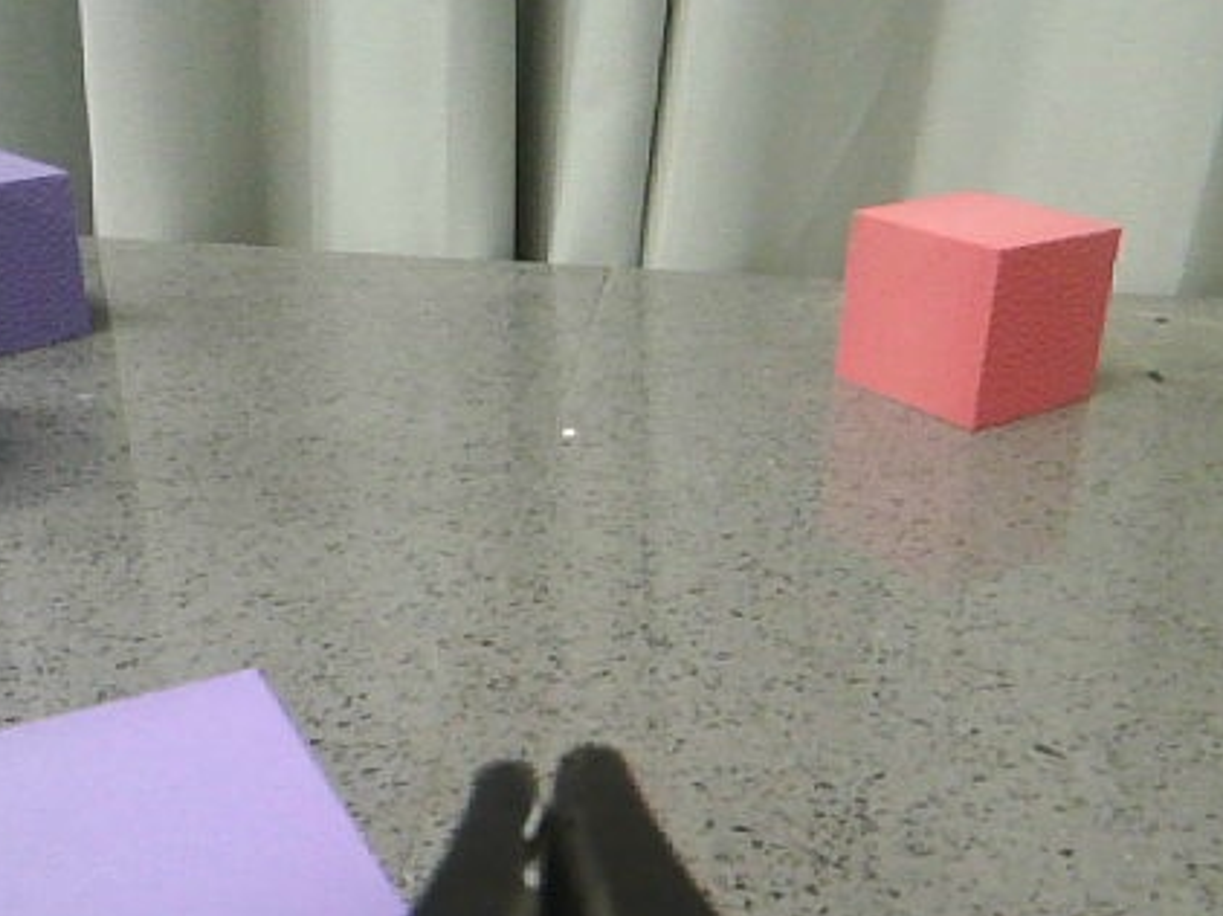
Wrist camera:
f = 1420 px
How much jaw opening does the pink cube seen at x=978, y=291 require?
Probably around 8.4 centimetres.

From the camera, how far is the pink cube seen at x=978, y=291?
Depth: 44.5 centimetres.

